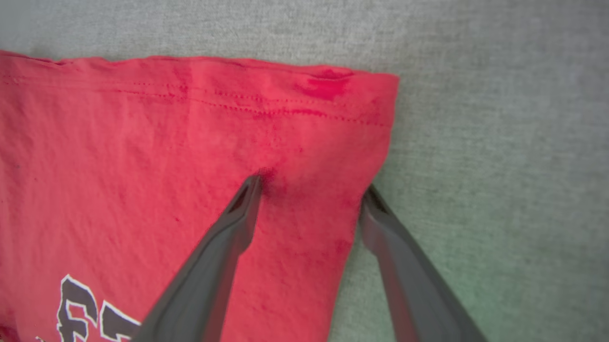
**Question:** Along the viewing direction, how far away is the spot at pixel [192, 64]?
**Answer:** ~11.8 centimeters

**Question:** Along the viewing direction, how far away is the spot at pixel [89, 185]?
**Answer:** ~14.8 centimeters

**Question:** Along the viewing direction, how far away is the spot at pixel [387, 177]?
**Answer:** ~9.7 centimeters

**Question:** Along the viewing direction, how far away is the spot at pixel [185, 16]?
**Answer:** ~12.2 centimeters

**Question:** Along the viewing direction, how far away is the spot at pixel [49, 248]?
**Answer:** ~17.1 centimeters

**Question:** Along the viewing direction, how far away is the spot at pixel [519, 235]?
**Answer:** ~8.4 centimeters

